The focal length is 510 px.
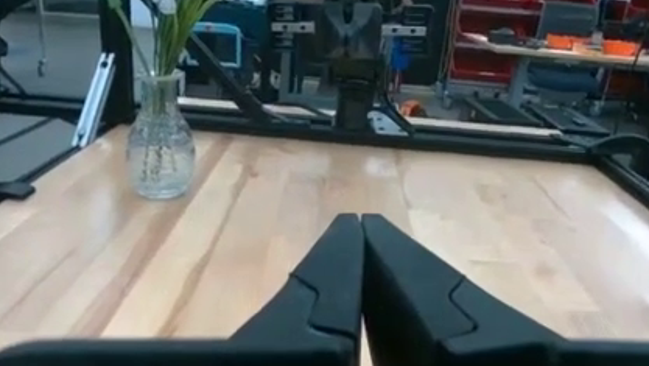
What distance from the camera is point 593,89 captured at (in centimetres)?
364.0

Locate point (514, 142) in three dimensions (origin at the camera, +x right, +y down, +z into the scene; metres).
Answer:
(0.290, -0.063, 0.774)

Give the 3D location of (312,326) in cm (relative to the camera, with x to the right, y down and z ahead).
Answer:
(-0.2, 1.7, 6.2)

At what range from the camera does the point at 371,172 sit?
0.66 meters

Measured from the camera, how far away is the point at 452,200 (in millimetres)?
598

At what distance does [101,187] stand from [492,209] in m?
0.44

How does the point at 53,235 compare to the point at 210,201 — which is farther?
the point at 210,201

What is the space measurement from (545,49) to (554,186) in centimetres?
254.7

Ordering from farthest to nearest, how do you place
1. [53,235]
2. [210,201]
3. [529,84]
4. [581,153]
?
[529,84], [581,153], [210,201], [53,235]

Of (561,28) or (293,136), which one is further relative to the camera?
(561,28)

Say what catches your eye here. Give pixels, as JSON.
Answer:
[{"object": "clear vase", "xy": [159, 153]}]

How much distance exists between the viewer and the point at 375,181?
0.64 metres

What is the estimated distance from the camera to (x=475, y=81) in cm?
414.8

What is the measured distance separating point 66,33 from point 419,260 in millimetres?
5791

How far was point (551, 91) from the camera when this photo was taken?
11.870 ft

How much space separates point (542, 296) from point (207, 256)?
0.943ft

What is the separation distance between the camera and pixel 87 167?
0.60 metres

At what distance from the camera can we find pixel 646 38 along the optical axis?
3217 mm
